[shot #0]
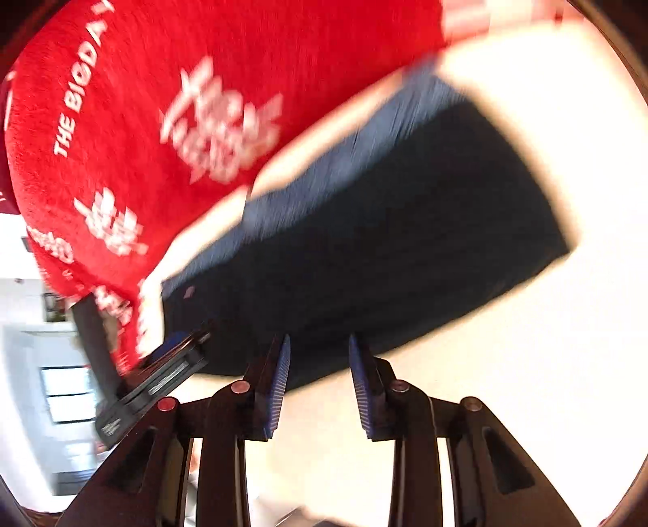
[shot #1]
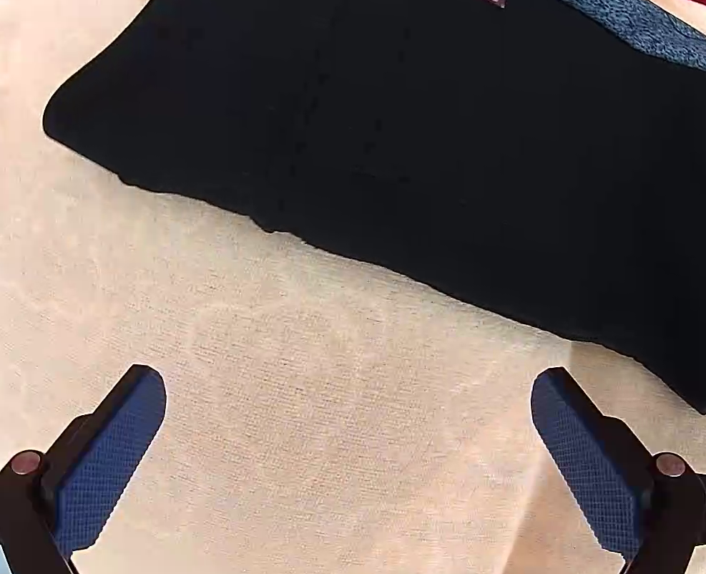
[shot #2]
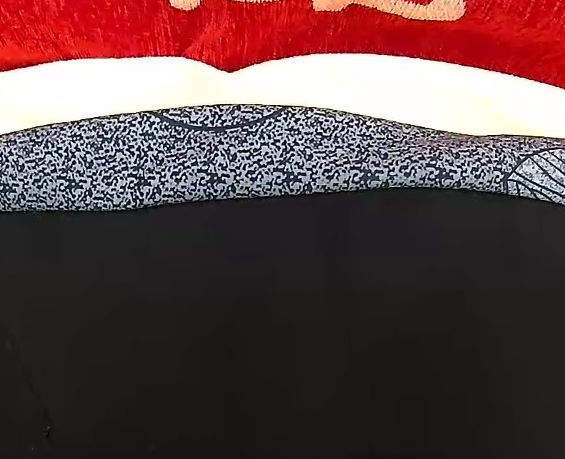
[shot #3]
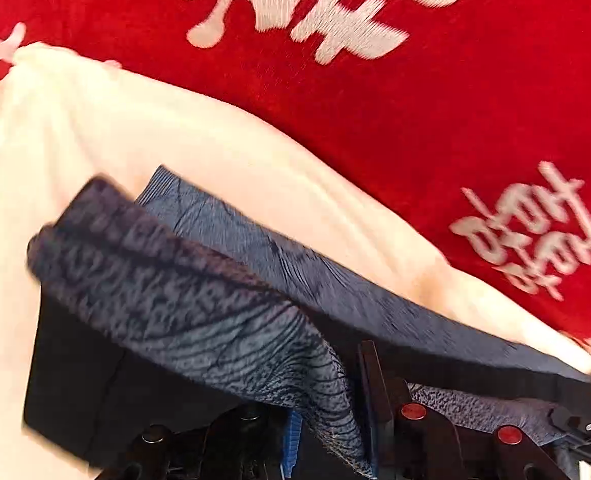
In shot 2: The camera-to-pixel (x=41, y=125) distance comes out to 156 millimeters.
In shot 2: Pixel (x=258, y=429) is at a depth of 112 millimeters.
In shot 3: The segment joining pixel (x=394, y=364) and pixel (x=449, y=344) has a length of 71 millimeters.
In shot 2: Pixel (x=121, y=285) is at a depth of 132 millimeters.
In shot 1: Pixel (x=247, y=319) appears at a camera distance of 174 millimeters.
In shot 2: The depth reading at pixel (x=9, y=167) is 148 millimeters.
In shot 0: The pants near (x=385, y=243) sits 202 millimeters from the camera.
